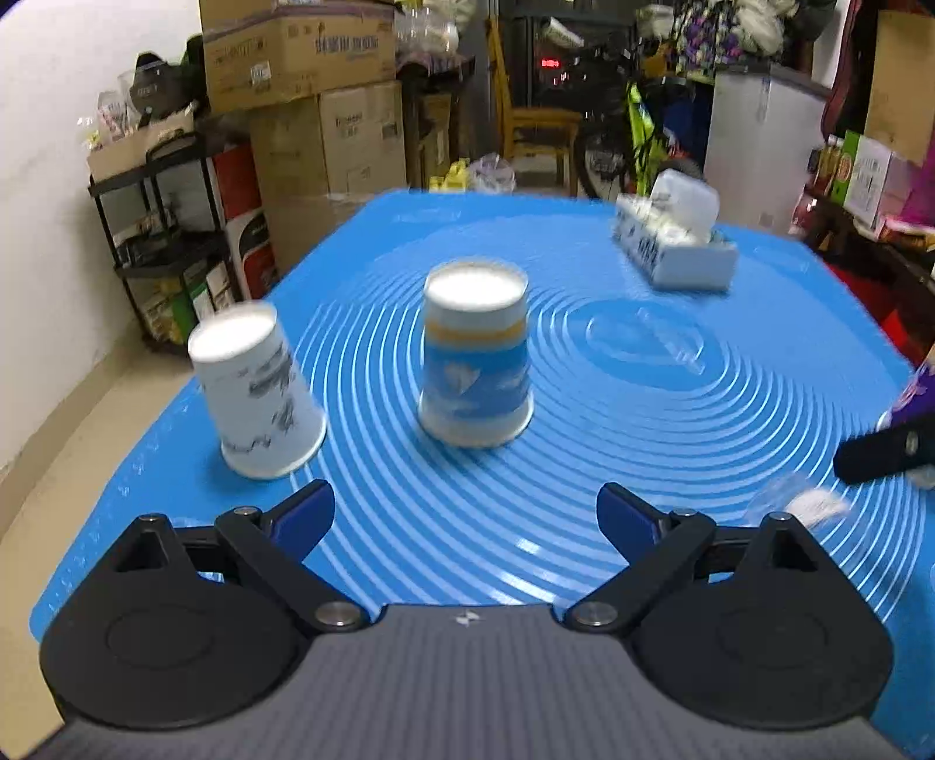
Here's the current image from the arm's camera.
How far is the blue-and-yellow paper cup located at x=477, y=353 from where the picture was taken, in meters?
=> Around 0.204 m
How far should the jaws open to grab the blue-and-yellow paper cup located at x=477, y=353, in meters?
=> Around 0.053 m
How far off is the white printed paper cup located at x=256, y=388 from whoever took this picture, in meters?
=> Around 0.189 m
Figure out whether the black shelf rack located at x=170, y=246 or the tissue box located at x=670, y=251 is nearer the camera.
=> The tissue box
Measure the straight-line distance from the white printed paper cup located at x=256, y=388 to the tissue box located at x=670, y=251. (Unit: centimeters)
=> Around 34.0 cm
